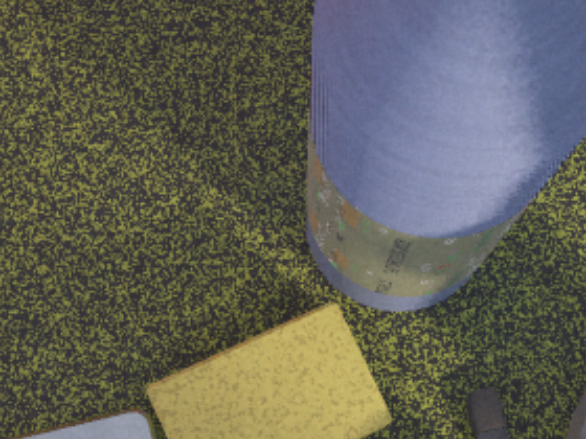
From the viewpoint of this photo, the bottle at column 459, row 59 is 277 mm away.
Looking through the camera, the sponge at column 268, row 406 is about 481 mm away.
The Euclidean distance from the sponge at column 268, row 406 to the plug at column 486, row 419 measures 104 mm.
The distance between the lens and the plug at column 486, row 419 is 509 mm.
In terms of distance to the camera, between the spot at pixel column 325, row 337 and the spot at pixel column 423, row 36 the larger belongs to the spot at pixel column 325, row 337.
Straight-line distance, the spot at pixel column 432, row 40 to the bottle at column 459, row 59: 8 mm.
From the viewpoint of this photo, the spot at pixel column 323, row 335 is 488 mm away.
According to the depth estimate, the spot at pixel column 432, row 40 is 277 mm from the camera.
